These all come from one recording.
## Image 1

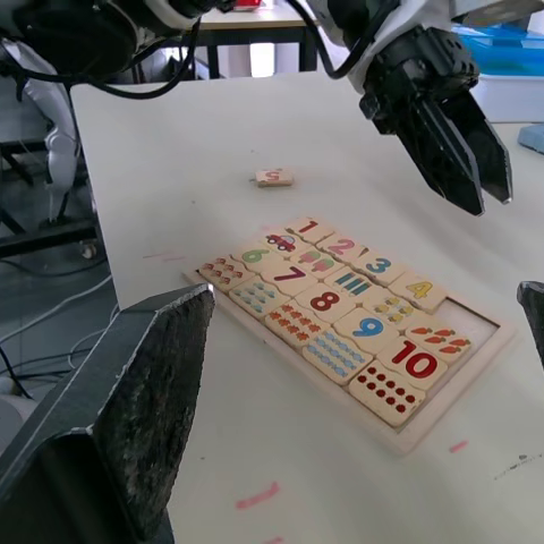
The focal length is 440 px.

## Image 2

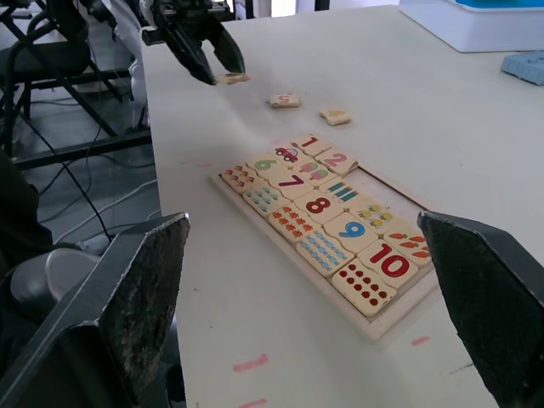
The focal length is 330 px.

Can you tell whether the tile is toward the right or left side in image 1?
right

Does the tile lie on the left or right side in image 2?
right

